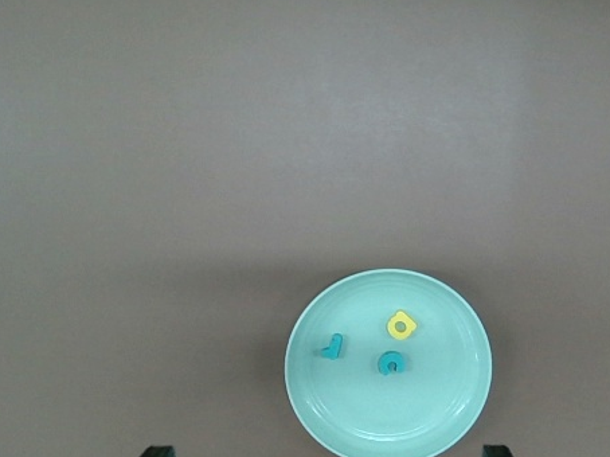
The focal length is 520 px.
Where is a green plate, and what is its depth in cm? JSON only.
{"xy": [378, 411], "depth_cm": 52.2}
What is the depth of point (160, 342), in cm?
51.3
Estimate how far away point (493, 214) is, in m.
0.50
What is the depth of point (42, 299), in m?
0.51
